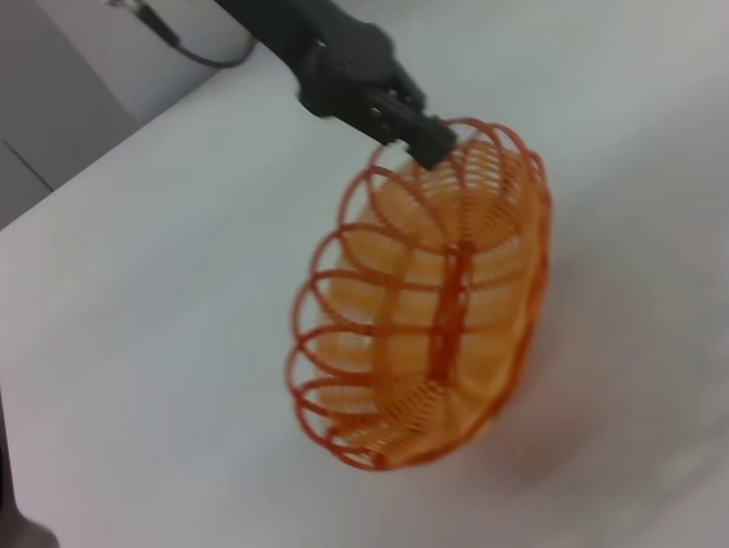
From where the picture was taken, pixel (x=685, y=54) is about 52.2cm away.
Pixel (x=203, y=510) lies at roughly 44.4cm from the camera.
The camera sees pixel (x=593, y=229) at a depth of 45.1cm.
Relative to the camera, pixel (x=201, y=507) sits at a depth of 44.7cm.
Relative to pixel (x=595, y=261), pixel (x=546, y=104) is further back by 12.3cm.
